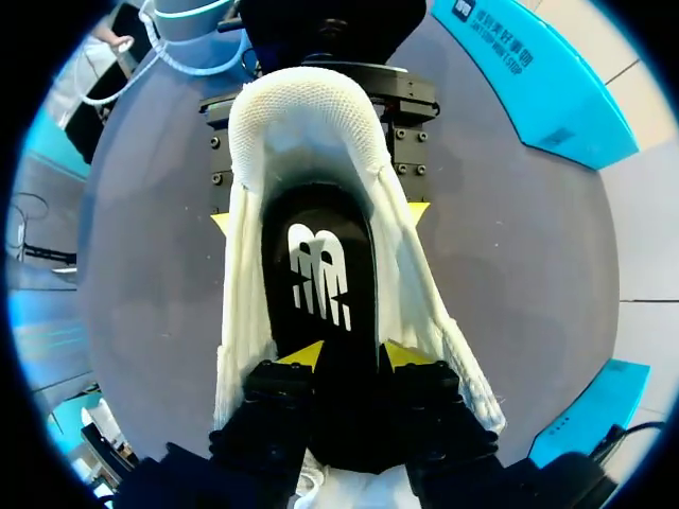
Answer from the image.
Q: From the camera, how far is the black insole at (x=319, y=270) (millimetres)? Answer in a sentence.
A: The depth at the black insole at (x=319, y=270) is 114 millimetres.
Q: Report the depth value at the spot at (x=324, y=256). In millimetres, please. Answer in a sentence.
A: In this image, the depth of the spot at (x=324, y=256) is roughly 114 millimetres.
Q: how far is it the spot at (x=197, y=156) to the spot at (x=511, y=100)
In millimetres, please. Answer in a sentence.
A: In the real scene, the spot at (x=197, y=156) and the spot at (x=511, y=100) are separated by 361 millimetres, point to point.
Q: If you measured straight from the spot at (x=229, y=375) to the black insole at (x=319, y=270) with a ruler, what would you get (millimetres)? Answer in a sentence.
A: From the spot at (x=229, y=375) to the black insole at (x=319, y=270) it is 68 millimetres.
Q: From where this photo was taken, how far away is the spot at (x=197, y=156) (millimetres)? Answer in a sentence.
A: The distance from the camera to the spot at (x=197, y=156) is 154 millimetres.
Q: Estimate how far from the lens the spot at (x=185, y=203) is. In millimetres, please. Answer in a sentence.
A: In camera coordinates, the spot at (x=185, y=203) has a depth of 150 millimetres.
